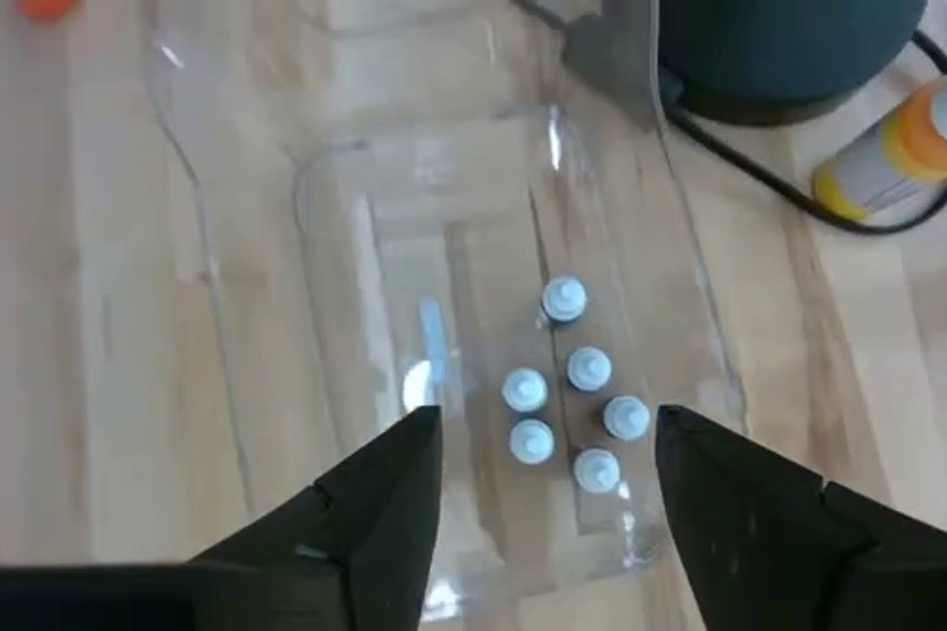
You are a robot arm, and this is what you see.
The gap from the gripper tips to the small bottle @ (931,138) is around twenty centimetres.
